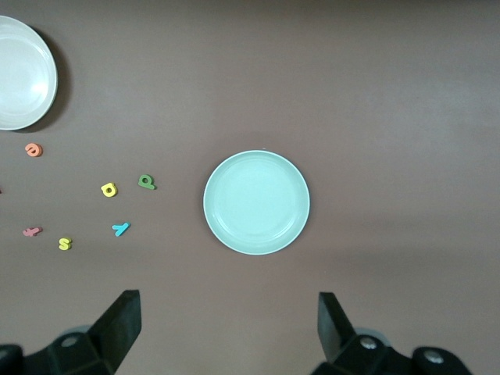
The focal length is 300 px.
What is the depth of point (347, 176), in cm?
57.8
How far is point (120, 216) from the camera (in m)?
0.603
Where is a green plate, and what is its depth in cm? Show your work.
Location: (255, 198)
Edge pixels: (219, 165), (293, 239)
Size in the image = √((293 − 219)² + (239 − 165)²) = 105 px
Physical size ≈ 19.8 cm
Depth = focal length × physical size ÷ size in the image = 300 × 19.8 ÷ 105 = 56.6 cm
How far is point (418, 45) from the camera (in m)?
0.544
